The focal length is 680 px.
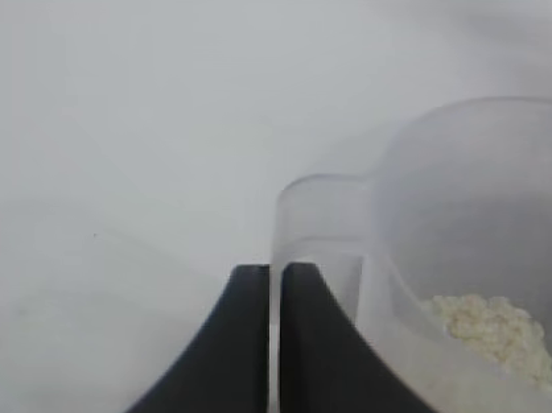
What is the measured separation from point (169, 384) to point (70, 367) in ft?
0.500

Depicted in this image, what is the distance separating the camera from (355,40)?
1.294 ft

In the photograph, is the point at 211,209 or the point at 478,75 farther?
the point at 478,75

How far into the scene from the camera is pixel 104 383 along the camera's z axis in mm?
223

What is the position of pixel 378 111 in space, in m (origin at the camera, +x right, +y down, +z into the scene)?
(0.052, -0.048, 0.347)

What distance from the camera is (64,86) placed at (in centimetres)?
32.1

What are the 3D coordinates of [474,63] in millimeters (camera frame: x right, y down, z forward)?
(115, -83, 395)

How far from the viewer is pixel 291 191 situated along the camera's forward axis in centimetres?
29.8

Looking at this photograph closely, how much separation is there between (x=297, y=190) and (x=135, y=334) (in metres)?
0.098

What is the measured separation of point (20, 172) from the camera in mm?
278

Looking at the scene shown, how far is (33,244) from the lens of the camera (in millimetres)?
254

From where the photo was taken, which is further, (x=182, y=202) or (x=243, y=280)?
(x=182, y=202)

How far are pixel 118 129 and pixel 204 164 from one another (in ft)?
0.140

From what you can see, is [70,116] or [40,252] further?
[70,116]

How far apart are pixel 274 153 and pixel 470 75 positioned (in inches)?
5.59

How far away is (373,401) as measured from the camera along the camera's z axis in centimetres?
8.0

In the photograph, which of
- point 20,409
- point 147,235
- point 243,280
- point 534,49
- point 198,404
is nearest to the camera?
point 198,404

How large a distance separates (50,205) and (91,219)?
0.057ft

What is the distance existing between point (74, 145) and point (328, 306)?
216 millimetres

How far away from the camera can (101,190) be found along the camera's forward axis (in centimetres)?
27.8

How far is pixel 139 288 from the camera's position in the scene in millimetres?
249

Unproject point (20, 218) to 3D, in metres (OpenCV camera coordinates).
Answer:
(-0.096, 0.004, 0.261)

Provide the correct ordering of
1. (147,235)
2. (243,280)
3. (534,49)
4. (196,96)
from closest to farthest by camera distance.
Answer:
(243,280), (147,235), (196,96), (534,49)
